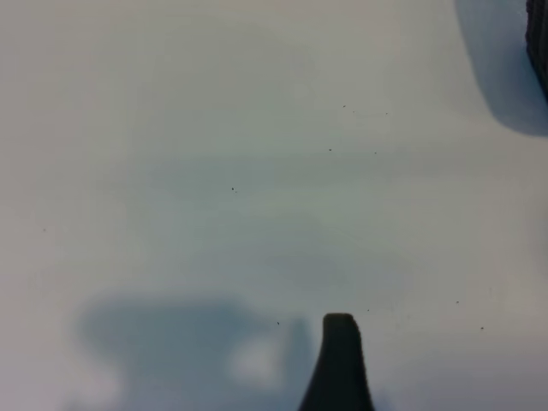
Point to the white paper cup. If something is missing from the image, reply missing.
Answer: missing
At which pixel can you see a pale tabletop, and how far away, in cm? If something is missing from the image, reply missing.
Answer: <258, 171>, 36 centimeters
